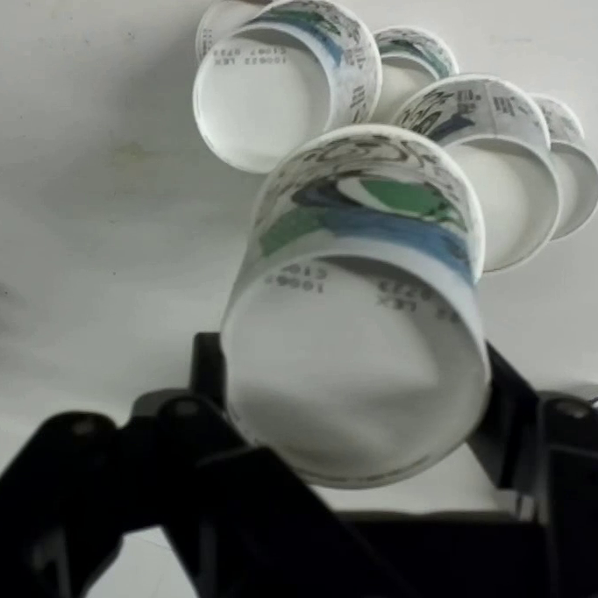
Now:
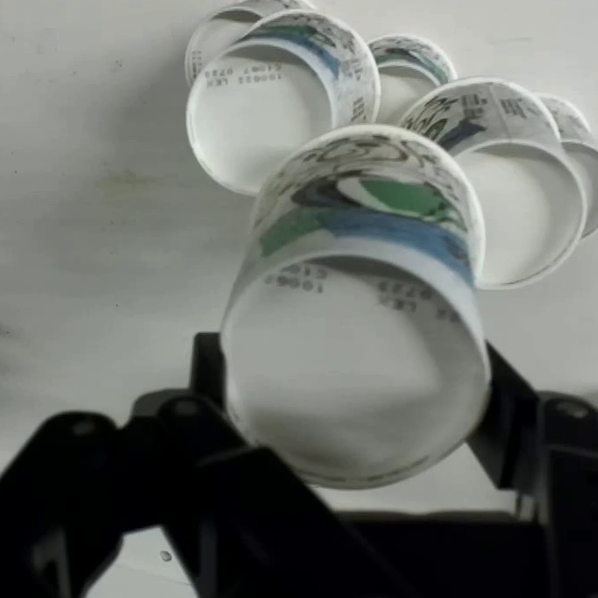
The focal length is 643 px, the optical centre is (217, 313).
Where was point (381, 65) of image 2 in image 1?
[385, 55]
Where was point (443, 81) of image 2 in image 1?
[443, 75]
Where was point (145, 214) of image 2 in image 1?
[147, 186]
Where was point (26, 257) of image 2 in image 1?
[29, 220]
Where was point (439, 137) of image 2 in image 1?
[431, 128]
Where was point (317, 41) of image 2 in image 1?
[323, 28]
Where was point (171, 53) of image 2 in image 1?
[183, 29]
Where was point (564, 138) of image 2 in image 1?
[553, 139]
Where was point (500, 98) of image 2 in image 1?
[493, 95]
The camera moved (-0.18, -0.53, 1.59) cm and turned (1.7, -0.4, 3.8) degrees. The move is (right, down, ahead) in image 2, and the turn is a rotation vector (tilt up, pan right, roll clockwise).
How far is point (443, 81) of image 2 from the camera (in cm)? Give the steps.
Match in image 1: (443, 75)
Lens distortion: small
Corrected for the turn = (443, 75) rotated by (-1.7, 0.4, -3.8) degrees = (430, 82)
Parallax in x = 430 − 443 = -13 px
Pixels from centre = 430 − 217 = 213 px
Depth = (focal length × move right − pixels from centre × move ahead) ÷ parallax = (643 × (-0.18) − 213 × 1.59) ÷ (-13) = (-115.74 − 338.67) ÷ (-13) = -454.41 ÷ (-13) = 35.0 cm
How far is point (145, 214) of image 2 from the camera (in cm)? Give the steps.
Match in image 1: (147, 186)
Lens distortion: small
Corrected for the turn = (147, 186) rotated by (-1.7, 0.4, -3.8) degrees = (144, 211)
Parallax in y = 211 − 214 = -3 px, too small to triangulate
Depth ≈ 52.2 cm
